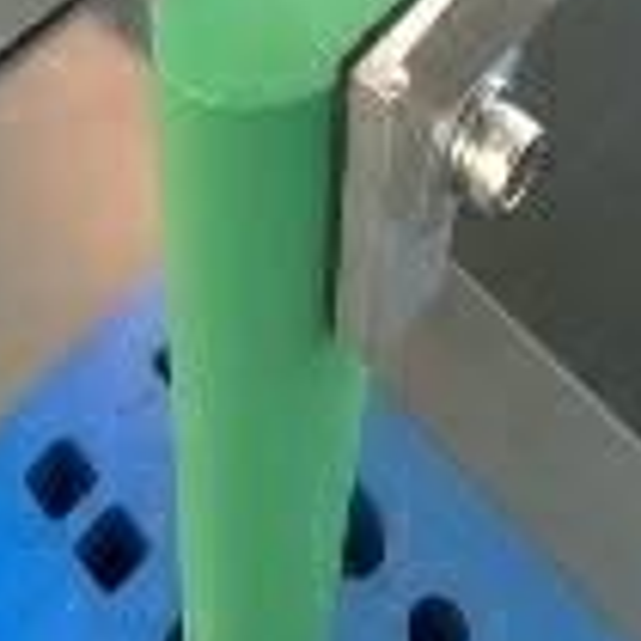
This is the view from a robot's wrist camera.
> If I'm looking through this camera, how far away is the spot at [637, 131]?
0.405 metres
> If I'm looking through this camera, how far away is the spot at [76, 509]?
0.360 metres
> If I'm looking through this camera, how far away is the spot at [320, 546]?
0.170 metres
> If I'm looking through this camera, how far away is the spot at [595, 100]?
0.413 metres
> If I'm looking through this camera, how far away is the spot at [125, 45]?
0.548 metres
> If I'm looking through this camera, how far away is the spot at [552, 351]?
0.465 metres
